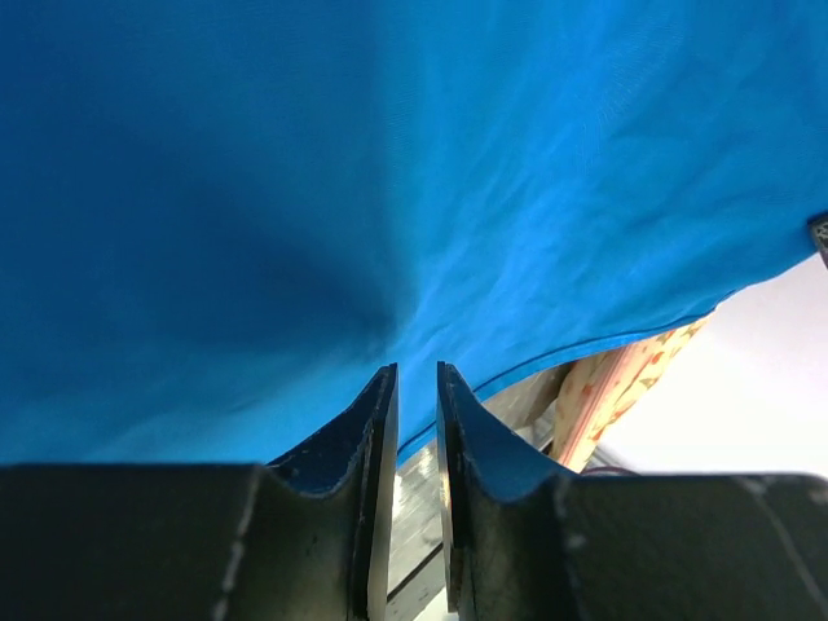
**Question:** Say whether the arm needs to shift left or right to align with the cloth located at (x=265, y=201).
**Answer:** Left.

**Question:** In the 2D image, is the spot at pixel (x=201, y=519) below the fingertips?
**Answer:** Yes.

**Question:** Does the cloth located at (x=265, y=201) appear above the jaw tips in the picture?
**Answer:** Yes.

